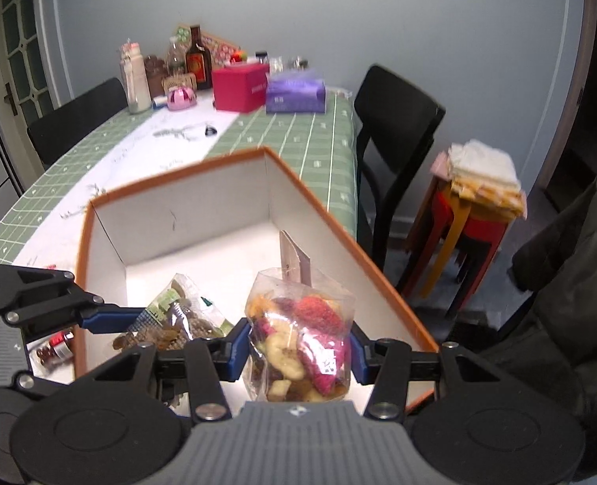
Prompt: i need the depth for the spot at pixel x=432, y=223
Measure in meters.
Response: 0.911

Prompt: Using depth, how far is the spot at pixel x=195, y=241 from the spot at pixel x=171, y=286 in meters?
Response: 0.187

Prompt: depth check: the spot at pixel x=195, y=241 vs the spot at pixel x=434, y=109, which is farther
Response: spot at pixel x=434, y=109

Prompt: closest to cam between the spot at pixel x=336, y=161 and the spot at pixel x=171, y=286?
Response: spot at pixel x=171, y=286

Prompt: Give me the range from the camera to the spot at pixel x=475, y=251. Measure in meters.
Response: 0.840

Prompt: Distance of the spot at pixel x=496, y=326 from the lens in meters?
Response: 1.052

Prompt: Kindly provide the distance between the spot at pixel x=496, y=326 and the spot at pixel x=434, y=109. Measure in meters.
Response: 1.069

